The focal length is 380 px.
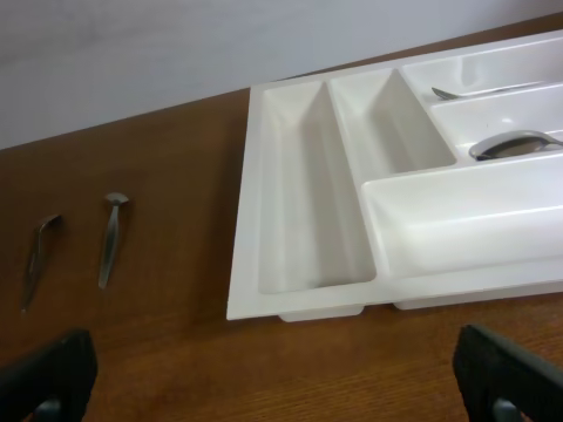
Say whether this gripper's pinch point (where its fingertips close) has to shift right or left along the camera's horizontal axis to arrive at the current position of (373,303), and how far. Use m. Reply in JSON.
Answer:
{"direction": "right", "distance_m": 0.053}

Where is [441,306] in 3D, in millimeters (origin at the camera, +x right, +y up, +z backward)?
(108, -64, -256)

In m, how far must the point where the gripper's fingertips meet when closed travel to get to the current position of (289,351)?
0.168

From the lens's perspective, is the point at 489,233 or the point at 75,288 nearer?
the point at 489,233

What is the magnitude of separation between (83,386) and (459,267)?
0.255 meters

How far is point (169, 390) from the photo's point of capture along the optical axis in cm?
24.6

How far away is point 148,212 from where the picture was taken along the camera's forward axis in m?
0.392

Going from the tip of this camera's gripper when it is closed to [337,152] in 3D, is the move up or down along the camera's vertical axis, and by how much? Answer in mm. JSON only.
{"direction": "up", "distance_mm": 93}

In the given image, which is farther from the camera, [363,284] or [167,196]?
[167,196]

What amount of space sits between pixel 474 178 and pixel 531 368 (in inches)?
9.72

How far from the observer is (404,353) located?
23.7cm

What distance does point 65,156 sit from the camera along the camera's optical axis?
1.717ft

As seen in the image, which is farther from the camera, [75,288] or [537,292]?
[75,288]

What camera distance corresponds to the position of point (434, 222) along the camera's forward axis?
30.8 cm

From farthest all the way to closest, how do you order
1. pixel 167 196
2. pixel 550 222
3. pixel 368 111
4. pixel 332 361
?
pixel 368 111
pixel 167 196
pixel 550 222
pixel 332 361

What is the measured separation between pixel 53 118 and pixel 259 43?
1.076 ft

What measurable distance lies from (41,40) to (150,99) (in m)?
0.154

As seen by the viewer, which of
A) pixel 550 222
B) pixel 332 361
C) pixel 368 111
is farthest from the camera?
pixel 368 111

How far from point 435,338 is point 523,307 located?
0.062 metres

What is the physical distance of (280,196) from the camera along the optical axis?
1.198ft

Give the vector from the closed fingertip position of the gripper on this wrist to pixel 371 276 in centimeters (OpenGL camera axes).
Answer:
(5.8, -0.7, -14.5)

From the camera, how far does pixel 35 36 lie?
50.1 centimetres

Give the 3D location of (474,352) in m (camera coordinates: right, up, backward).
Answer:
(0.044, -0.032, -0.087)

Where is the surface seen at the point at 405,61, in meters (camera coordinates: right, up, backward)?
(0.143, 0.173, -0.439)

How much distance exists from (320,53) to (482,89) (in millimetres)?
238

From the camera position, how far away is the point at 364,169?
38.0cm

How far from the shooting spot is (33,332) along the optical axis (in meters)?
0.302
